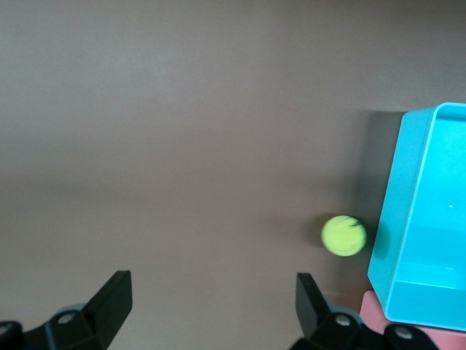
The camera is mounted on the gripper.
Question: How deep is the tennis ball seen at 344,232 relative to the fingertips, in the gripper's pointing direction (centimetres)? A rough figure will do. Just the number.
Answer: 27

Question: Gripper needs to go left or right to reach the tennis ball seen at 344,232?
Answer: right

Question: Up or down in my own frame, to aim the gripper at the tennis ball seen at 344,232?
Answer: down

